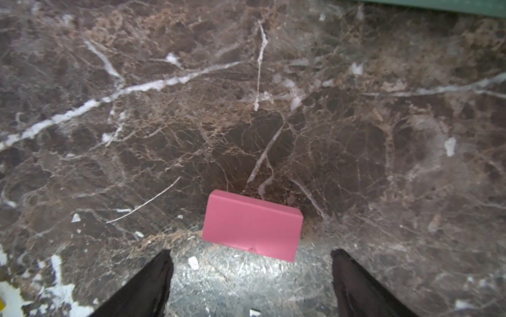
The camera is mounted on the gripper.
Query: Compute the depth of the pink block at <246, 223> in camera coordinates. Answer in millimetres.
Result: 111 mm.
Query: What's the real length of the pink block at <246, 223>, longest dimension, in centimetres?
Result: 6.0 cm.
